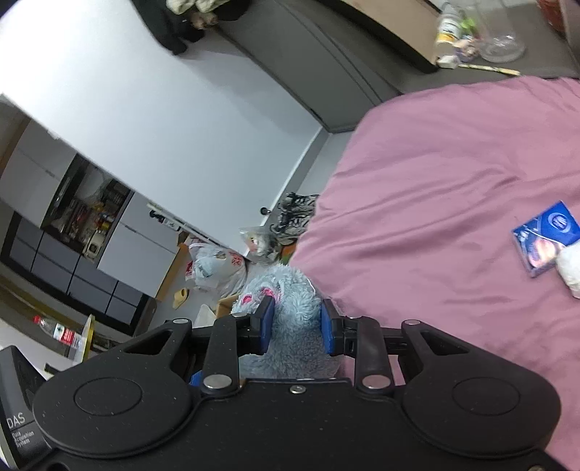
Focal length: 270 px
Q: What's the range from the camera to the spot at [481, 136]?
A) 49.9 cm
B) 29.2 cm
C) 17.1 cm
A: B
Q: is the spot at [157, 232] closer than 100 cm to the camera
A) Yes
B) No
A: B
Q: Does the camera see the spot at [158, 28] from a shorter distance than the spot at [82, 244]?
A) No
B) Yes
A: B
